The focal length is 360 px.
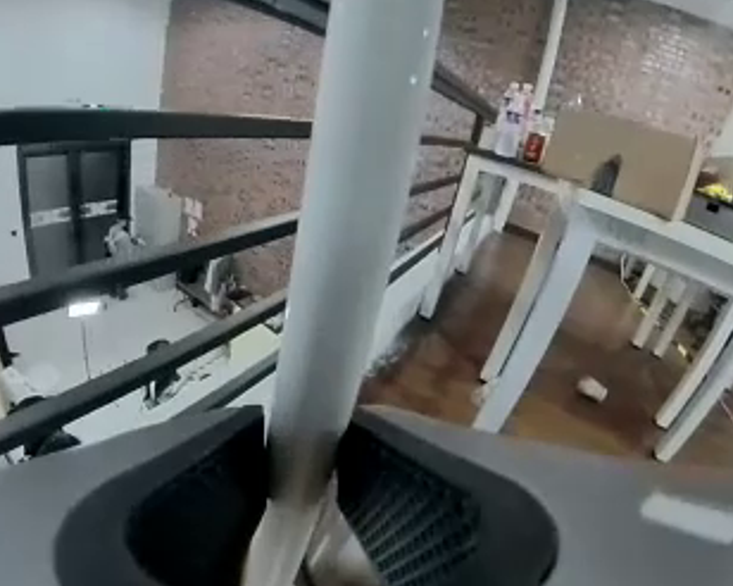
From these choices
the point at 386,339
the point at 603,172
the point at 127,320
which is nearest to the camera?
the point at 603,172

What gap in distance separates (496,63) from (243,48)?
3.313 meters

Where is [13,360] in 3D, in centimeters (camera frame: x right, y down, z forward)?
(-464.5, 113.8, 345.2)

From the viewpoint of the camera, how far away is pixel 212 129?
0.387 meters

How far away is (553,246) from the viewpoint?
1.140 m

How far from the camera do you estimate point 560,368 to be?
1593mm

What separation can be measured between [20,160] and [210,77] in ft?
10.237

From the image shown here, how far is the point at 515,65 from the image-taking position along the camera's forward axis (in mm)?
2928

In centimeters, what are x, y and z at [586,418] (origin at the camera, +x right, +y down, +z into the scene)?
(84.8, 49.0, 131.8)

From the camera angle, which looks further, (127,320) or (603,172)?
(127,320)

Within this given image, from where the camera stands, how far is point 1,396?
2.707m

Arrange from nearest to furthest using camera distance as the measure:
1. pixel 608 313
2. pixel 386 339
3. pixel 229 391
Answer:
pixel 229 391
pixel 386 339
pixel 608 313

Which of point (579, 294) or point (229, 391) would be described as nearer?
point (229, 391)

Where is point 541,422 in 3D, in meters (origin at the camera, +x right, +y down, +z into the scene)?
(0.623, 0.464, 1.248)

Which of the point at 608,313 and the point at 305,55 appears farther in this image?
the point at 305,55

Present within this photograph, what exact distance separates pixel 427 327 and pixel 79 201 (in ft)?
19.892

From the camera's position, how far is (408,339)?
150.2 centimetres

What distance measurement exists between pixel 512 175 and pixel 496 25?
2669 millimetres

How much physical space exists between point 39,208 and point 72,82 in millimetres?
2073

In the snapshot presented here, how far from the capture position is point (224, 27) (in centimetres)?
398.9

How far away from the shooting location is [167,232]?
18.284 feet

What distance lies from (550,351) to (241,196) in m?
4.484

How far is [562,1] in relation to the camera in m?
2.426
